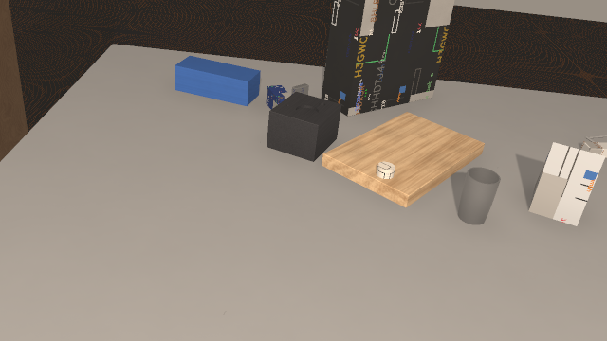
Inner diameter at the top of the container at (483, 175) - 3 cm
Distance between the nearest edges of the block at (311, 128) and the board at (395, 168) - 1 cm
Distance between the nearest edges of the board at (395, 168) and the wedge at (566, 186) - 8 cm
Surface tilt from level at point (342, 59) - 90°
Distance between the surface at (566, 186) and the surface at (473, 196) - 11 cm
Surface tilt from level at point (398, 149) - 0°
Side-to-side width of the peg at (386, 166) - 2 cm
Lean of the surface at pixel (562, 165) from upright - 0°
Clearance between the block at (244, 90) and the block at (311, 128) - 8 cm
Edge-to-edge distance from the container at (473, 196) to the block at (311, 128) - 18 cm
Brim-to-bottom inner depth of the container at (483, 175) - 5 cm
